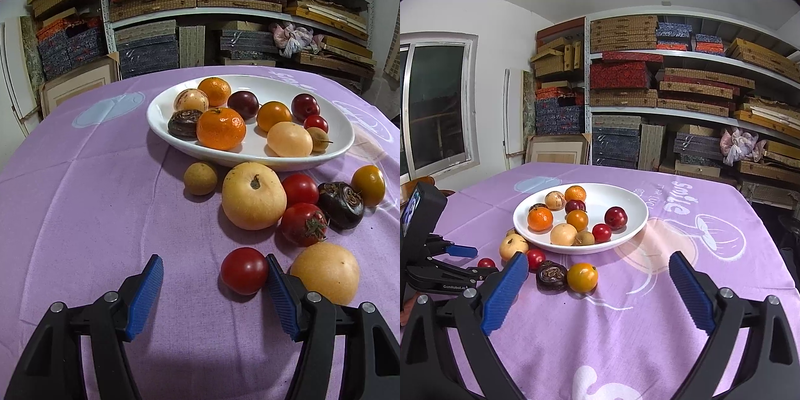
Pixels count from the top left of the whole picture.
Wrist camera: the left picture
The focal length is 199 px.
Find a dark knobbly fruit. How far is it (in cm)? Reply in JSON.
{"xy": [341, 205], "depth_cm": 12.8}
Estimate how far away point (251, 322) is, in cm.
10.2
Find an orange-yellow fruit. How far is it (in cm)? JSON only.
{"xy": [368, 186], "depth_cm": 13.5}
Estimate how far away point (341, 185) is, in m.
0.141
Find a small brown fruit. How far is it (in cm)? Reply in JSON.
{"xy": [200, 182], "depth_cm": 14.9}
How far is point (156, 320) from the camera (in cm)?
10.3
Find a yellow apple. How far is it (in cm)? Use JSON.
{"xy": [253, 200], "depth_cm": 11.9}
